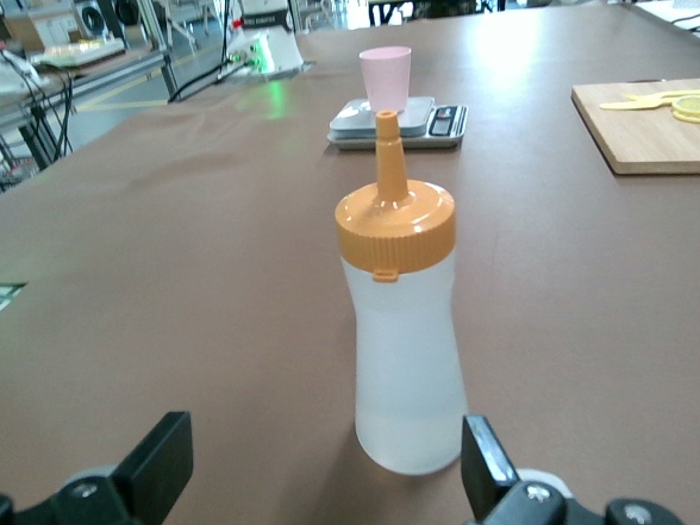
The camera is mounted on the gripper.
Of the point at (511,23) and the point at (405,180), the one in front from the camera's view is the point at (405,180).
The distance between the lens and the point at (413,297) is 7.9 inches.
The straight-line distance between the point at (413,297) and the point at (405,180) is 2.0 inches.
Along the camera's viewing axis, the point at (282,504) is 10.2 inches out.
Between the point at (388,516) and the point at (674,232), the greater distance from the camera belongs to the point at (674,232).
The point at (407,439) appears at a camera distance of 9.9 inches.
